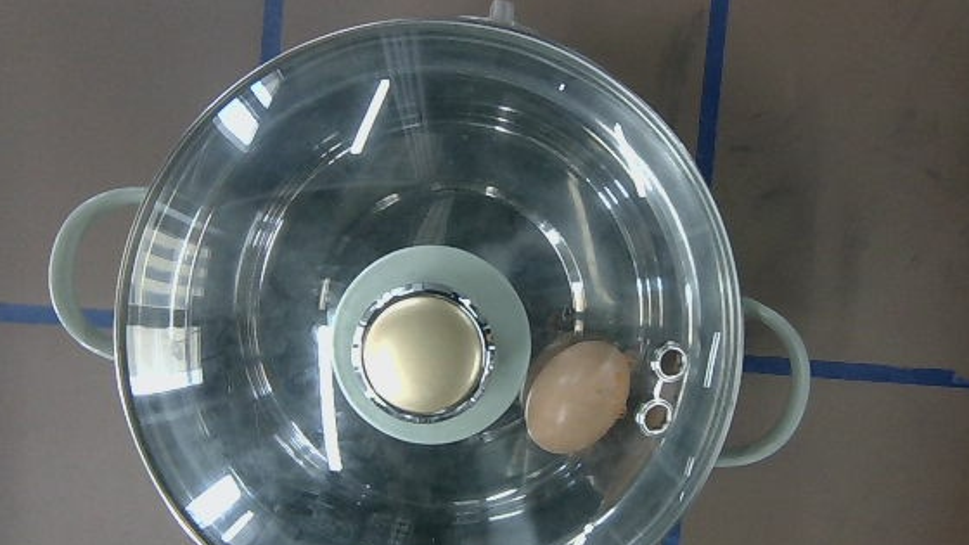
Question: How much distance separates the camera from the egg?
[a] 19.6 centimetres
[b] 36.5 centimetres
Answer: [b] 36.5 centimetres

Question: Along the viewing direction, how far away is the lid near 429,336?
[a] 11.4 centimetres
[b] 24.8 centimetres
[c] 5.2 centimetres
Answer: [b] 24.8 centimetres

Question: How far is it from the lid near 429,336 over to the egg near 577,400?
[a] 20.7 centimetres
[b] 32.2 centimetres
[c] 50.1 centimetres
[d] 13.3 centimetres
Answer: [d] 13.3 centimetres

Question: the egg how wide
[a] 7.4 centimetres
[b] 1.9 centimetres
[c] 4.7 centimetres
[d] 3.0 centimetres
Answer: [c] 4.7 centimetres

